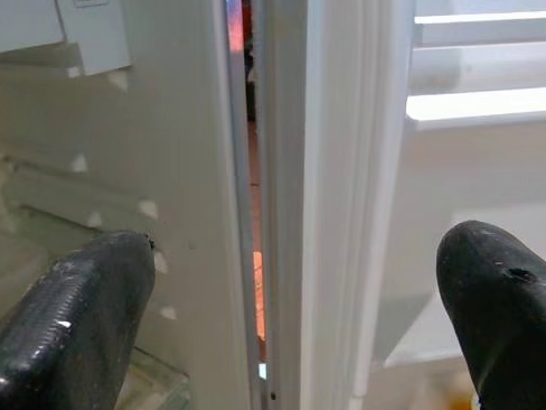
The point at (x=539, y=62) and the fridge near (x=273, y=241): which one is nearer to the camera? the point at (x=539, y=62)
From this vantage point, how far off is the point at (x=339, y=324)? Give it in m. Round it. 0.36m
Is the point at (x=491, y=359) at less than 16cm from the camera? yes
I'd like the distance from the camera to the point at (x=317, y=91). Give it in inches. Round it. 12in
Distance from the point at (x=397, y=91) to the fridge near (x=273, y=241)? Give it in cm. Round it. 17cm
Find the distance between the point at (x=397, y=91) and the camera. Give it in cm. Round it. 25cm
